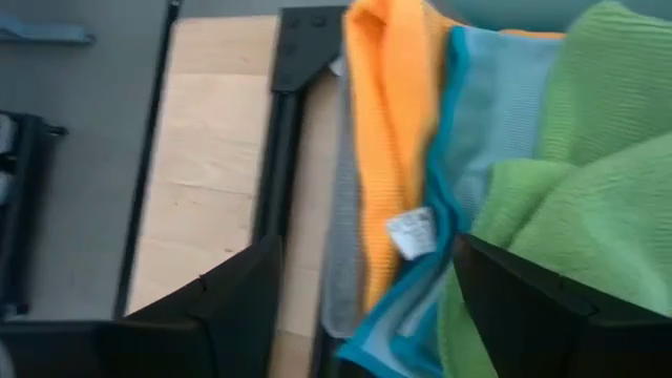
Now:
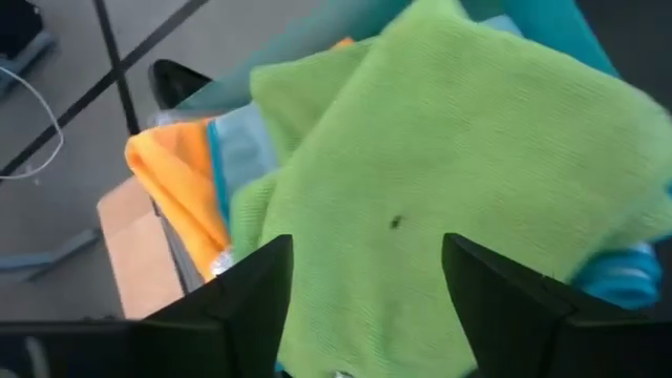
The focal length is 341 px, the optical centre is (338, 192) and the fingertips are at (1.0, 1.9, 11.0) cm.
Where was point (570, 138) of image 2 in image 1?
out of view
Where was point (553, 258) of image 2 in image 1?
out of view
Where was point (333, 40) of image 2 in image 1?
out of view
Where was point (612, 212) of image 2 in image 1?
out of view
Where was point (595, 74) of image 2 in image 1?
out of view
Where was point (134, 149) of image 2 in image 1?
[383, 7]
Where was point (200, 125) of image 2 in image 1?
[441, 22]
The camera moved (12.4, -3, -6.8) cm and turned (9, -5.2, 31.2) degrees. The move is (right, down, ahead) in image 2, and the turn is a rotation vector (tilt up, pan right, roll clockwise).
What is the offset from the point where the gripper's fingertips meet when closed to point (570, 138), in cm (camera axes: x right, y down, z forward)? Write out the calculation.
In image 1: out of view, so can't triangulate
Estimated depth ≈ 13.4 cm
Right of the camera = (x − centre x) × depth ÷ focal length = (570 − 338) × 13.4 ÷ 341 = 9.1 cm
Down from the camera = (y − centre y) × depth ÷ focal length = (138 − 192) × 13.4 ÷ 341 = -2.1 cm
From the fingertips = (right, down, depth) − fingertips = (9.1, -2.1, 13.4) − (1.0, 1.9, 11.0) = (8.1, -4.0, 2.4) cm
Between the fingers? no
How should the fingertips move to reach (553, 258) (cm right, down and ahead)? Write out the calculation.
In image 1: out of view, so can't triangulate
Estimated depth ≈ 13.0 cm
Right of the camera = (x − centre x) × depth ÷ focal length = (553 − 338) × 13.0 ÷ 341 = 8.2 cm
Down from the camera = (y − centre y) × depth ÷ focal length = (258 − 192) × 13.0 ÷ 341 = 2.5 cm
From the fingertips = (right, down, depth) − fingertips = (8.2, 2.5, 13.0) − (1.0, 1.9, 11.0) = (7.2, 0.6, 2.0) cm
Between the fingers? no
